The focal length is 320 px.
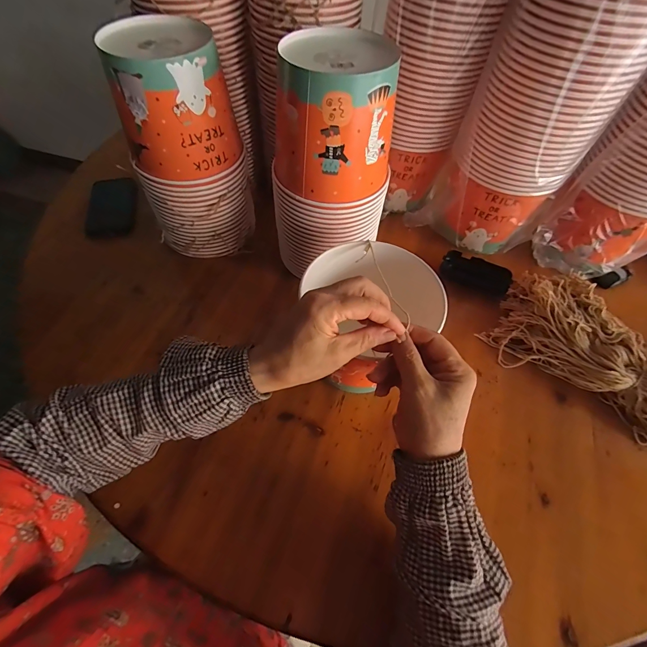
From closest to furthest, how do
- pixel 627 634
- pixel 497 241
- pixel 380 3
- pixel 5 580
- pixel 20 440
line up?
pixel 5 580, pixel 20 440, pixel 627 634, pixel 380 3, pixel 497 241

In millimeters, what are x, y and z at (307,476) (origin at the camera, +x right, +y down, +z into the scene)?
(-20, 181, 378)

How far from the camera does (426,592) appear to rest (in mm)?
250

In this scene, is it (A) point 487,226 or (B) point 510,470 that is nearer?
(B) point 510,470

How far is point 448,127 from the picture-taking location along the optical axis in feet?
1.649

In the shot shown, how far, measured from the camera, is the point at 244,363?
263mm

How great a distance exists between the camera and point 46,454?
256 millimetres

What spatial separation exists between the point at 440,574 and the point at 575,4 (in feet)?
1.764

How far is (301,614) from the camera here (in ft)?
1.024

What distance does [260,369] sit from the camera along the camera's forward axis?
26.2 centimetres

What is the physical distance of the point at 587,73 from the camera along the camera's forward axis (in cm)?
35.6

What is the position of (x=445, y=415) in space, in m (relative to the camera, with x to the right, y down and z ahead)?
(0.096, 0.073, 0.256)

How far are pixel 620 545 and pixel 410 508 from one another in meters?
0.286

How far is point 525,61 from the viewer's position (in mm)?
386

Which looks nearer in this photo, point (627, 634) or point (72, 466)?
point (72, 466)

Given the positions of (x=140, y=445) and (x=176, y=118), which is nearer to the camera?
(x=140, y=445)

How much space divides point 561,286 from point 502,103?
260 mm

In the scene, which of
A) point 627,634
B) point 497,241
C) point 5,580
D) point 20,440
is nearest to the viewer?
point 5,580

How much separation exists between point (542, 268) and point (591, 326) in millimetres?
172

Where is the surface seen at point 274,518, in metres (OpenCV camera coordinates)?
(-0.055, 0.216, 0.352)

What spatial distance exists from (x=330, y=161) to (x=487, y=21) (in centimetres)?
25.9

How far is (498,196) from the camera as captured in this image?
49.8cm

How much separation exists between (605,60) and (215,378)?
1.639 ft
